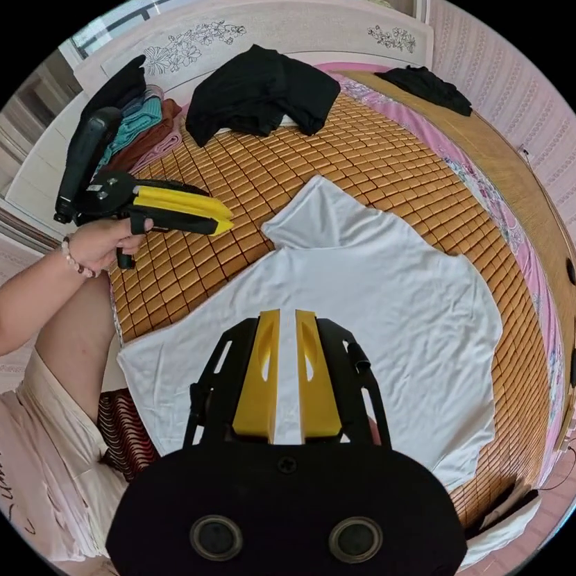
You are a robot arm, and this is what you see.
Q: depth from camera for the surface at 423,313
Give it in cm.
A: About 26.1 centimeters
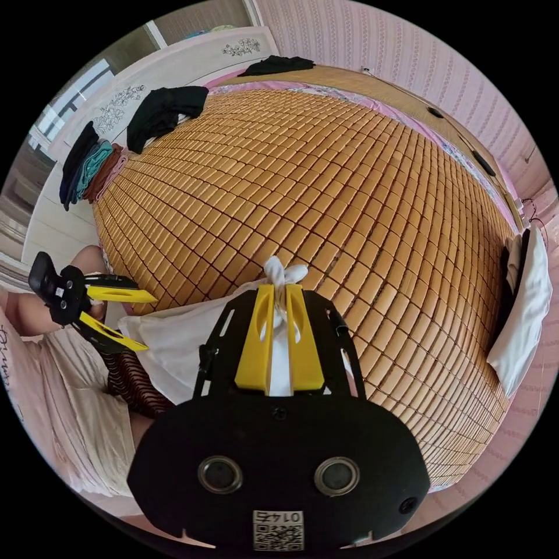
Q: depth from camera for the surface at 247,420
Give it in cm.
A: About 4.1 centimeters
